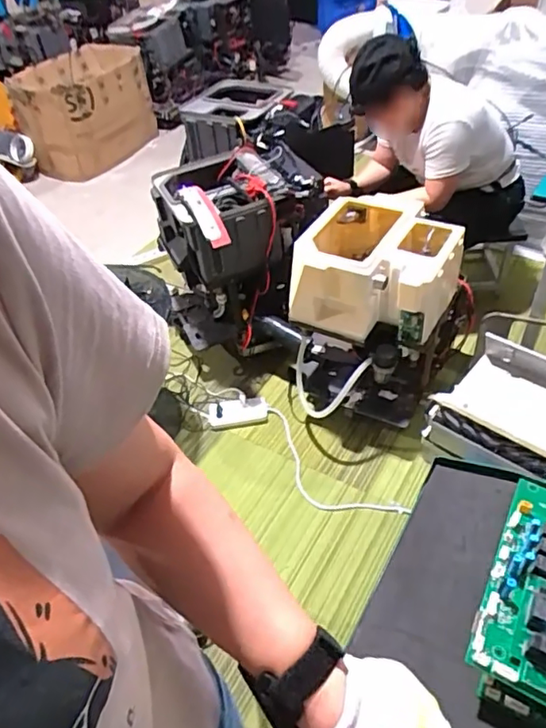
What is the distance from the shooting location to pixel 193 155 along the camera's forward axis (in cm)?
217.0

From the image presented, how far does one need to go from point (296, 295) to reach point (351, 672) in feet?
3.961

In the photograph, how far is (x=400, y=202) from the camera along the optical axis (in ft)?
5.221

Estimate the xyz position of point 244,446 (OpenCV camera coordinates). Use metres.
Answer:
(-0.087, 0.257, 1.721)

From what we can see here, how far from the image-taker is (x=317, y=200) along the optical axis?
5.519 ft

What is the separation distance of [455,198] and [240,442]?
99.6cm

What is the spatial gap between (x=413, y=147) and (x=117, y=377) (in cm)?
159.6

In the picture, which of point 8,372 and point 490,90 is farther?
point 490,90

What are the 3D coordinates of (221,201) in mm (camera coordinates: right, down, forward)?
(-157, -492, 1674)

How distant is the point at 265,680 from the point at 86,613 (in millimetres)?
200

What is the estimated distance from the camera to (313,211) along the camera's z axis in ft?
5.543

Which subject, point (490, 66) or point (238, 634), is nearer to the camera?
point (238, 634)

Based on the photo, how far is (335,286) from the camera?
142.6 cm

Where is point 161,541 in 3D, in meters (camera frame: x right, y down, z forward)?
(-0.078, 0.125, 0.391)

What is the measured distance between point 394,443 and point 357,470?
152 mm

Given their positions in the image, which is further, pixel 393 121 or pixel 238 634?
pixel 393 121

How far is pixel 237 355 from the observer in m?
1.939

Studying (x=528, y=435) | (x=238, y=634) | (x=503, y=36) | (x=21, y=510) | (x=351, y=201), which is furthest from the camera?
(x=503, y=36)

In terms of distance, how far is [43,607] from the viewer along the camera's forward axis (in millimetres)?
209

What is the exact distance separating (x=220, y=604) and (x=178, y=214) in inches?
55.45

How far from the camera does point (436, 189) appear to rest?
1.690 metres

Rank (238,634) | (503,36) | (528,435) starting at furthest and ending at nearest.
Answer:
(503,36) > (528,435) > (238,634)

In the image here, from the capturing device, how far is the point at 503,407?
1249 millimetres
